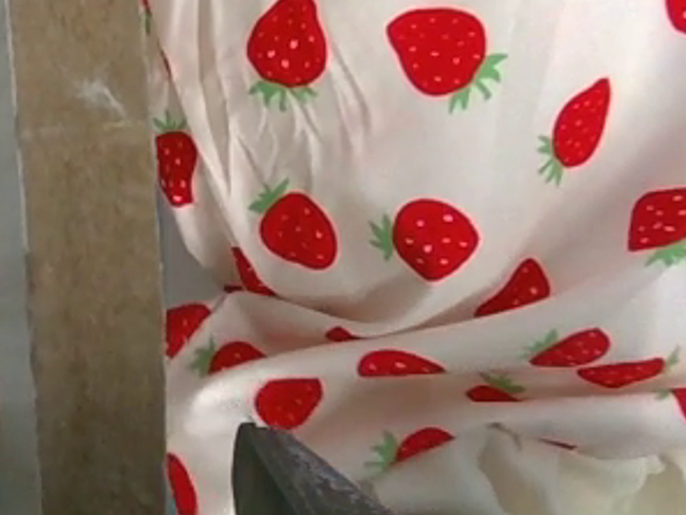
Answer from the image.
please estimate depth for pixel [144, 289]
Answer in a sentence.
Its depth is about 8.8 centimeters.
please estimate depth for pixel [130, 206]
Answer in a sentence.
Its depth is about 8.7 centimeters.
please estimate depth for pixel [670, 319]
Answer in a sentence.
Its depth is about 24.1 centimeters.
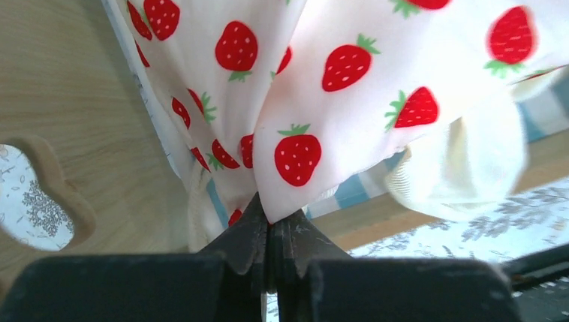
please estimate depth for pixel [316, 244]
Answer in a sentence.
Its depth is about 8.4 centimeters.
please estimate depth for pixel [3, 221]
Answer in a sentence.
Its depth is about 10.7 centimeters.
please estimate depth for pixel [123, 189]
Answer in a sentence.
Its depth is about 18.1 centimeters.
